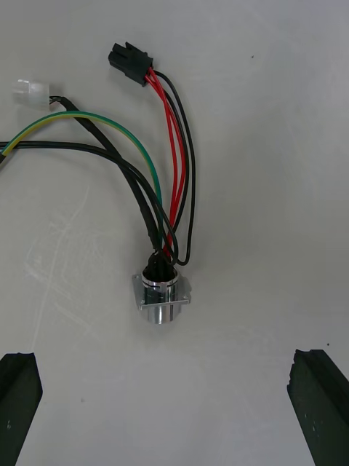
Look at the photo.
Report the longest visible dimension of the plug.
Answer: roughly 24 millimeters
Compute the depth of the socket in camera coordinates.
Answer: roughly 157 millimeters
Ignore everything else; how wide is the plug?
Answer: roughly 16 millimeters
